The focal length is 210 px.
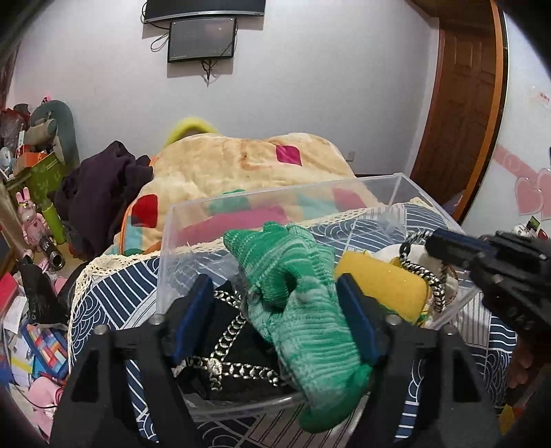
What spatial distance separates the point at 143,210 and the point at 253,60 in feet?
3.869

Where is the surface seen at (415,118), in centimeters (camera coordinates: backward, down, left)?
(-165.1, -108.7, -145.3)

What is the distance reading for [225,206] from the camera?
18.0 cm

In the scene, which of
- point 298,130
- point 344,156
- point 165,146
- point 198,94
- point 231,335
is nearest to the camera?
point 231,335

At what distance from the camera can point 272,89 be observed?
1.212 meters

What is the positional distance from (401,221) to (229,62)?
1.342m

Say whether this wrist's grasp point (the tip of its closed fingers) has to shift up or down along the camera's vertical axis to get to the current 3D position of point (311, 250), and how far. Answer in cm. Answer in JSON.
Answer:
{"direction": "up", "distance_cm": 2.2}

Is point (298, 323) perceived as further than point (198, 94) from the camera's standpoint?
No

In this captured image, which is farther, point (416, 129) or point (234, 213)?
point (416, 129)

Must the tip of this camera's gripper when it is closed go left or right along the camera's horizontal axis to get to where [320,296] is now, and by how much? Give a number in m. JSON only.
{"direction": "right", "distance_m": 0.018}

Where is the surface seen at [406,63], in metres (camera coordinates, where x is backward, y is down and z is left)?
(-1.237, -1.462, -1.195)

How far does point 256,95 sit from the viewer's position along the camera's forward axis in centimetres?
120.8

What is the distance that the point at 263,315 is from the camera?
0.297 ft

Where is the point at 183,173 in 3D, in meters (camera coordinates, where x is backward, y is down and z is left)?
(-0.551, -0.141, 0.265)

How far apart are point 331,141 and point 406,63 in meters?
1.151

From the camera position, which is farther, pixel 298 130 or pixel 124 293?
pixel 298 130

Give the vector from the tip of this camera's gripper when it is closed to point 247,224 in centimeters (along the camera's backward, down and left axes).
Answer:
(-6.9, -3.3, 2.7)

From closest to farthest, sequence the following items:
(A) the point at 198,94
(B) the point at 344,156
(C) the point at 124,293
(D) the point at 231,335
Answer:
(D) the point at 231,335
(C) the point at 124,293
(A) the point at 198,94
(B) the point at 344,156

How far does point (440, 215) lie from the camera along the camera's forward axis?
16.8cm

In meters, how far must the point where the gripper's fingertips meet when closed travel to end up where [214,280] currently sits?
0.089

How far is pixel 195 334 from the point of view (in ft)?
0.257

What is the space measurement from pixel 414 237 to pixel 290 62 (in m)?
1.453

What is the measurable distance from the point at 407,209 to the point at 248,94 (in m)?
1.314

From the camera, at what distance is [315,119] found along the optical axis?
4.697ft

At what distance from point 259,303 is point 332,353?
41 mm

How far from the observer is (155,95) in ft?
3.242

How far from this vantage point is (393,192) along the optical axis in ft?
0.762
